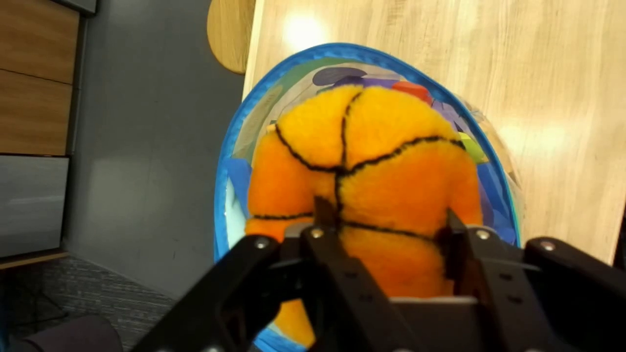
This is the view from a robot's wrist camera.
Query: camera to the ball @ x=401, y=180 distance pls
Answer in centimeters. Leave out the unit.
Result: 14.5
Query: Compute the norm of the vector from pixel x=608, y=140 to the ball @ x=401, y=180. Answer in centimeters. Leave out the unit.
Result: 46.4
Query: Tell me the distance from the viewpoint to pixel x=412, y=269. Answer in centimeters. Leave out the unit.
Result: 14.0
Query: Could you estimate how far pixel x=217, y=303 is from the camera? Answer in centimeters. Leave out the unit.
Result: 9.1
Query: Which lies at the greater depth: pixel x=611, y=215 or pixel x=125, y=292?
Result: pixel x=125, y=292
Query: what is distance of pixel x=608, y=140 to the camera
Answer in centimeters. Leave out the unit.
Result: 45.7
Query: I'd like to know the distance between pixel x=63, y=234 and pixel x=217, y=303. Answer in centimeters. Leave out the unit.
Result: 317.2
